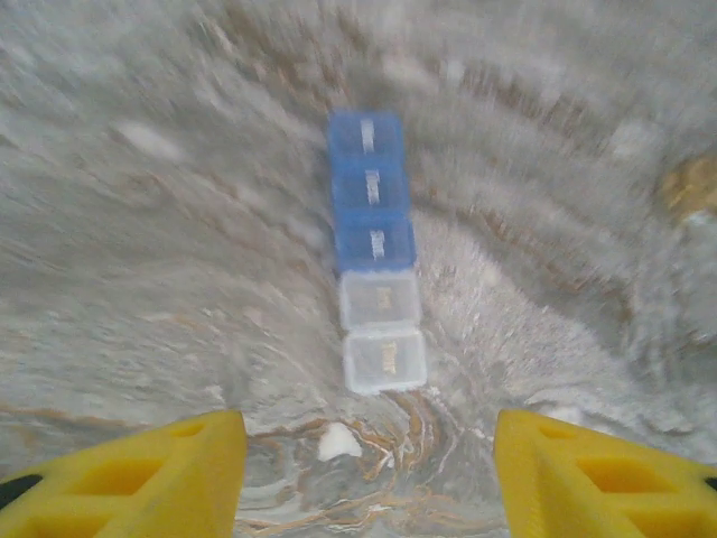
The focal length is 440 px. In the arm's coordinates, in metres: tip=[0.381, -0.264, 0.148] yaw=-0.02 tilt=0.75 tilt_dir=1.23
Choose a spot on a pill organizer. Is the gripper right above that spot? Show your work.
Pill organizer: pixel (375, 252)
Going straight down, the gripper lands at: (293, 406)
Gap right in the picture ≈ 0.035 m
Gap up in the picture ≈ 0.074 m
Picture right, in the arm's axes = (cos(yaw), sin(yaw)) = (cos(-0.02), sin(-0.02)) = (1.000, -0.020)
Picture up, in the arm's axes = (-sin(yaw), cos(yaw)) = (0.020, 1.000)
Move = gap right * picture right + gap up * picture up = 0.035 * (1.000, -0.020) + 0.074 * (0.020, 1.000) = (0.036, 0.073) m
New position = tip + move = (0.381, -0.264) + (0.036, 0.073) = (0.417, -0.191) m
Length of the move = sqrt(0.036^2 + 0.073^2) = 0.081 m
Lined up (within 0.02 m)? 0.081 >= 0.02, so no
